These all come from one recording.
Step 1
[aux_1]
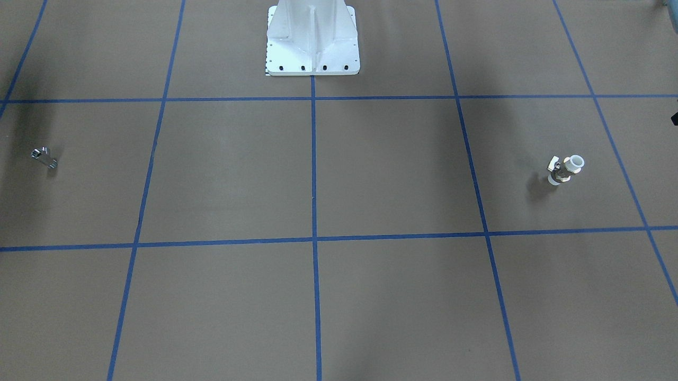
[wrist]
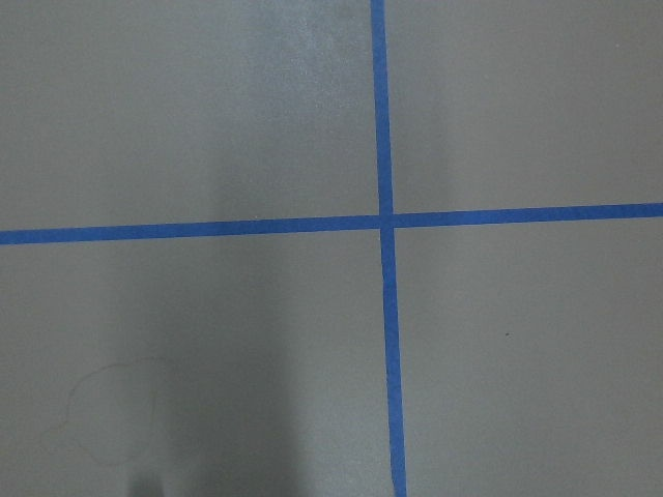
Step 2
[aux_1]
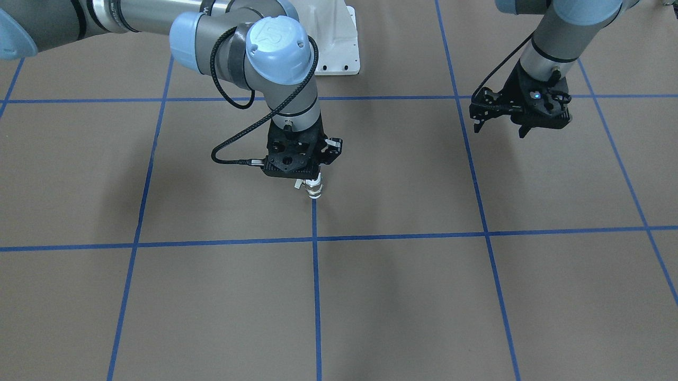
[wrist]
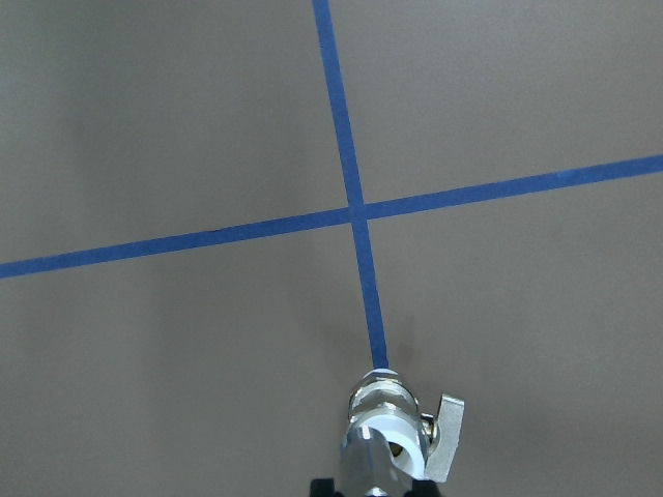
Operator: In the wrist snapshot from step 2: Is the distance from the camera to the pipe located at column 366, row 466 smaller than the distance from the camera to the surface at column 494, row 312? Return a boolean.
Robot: True
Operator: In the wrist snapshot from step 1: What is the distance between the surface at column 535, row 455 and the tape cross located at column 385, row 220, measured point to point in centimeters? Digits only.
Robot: 19.6
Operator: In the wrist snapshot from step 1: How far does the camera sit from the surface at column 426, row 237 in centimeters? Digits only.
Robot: 34.1
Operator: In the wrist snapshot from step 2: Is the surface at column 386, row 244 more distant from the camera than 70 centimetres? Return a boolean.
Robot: False
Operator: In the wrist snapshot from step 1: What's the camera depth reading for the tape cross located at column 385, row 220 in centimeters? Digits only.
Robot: 34.2
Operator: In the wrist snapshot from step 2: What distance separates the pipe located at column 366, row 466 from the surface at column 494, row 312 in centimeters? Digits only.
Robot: 16.5
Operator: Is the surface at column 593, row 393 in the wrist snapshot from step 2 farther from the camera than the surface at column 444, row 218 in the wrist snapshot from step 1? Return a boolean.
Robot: False
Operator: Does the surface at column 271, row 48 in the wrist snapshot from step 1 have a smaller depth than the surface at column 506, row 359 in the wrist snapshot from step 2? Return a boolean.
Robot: False
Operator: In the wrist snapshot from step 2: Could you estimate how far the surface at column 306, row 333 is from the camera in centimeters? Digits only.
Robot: 31.1
